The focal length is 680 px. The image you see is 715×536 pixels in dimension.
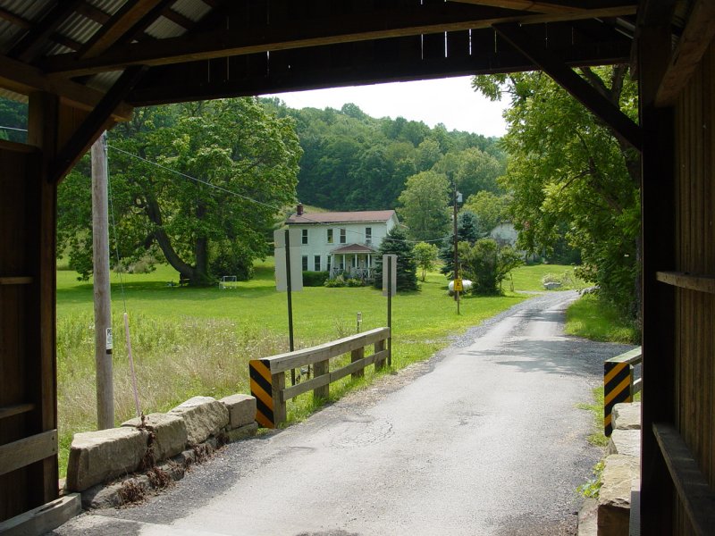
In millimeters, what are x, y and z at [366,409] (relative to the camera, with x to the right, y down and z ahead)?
(150, 2270, 10891)

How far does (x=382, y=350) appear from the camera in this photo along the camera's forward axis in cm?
1508

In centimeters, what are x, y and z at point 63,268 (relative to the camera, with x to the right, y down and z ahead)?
(-2723, 4, 6284)

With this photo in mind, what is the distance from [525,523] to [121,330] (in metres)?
15.2

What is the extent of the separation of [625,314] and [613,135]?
297 inches

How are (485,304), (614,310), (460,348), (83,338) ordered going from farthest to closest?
1. (485,304)
2. (614,310)
3. (460,348)
4. (83,338)

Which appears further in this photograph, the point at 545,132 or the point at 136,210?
the point at 136,210

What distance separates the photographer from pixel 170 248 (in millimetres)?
53312

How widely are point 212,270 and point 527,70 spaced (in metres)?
52.7

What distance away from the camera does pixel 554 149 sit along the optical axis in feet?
75.9

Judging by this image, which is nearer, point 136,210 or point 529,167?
point 529,167

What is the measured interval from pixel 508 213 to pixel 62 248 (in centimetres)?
3350

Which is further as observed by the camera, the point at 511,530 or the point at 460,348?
the point at 460,348

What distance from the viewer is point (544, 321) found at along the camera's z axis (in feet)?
105

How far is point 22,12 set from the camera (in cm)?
571

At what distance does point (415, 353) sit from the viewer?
18.9 m

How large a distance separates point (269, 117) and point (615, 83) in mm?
37221

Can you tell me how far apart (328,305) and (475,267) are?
15.5 metres

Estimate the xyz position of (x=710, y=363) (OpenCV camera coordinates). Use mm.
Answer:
(1604, 433, 3092)

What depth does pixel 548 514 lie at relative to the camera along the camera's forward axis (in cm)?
609

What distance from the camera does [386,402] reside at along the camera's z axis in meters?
11.5

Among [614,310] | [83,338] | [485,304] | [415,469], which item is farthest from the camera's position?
[485,304]

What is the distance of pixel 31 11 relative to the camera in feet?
18.9
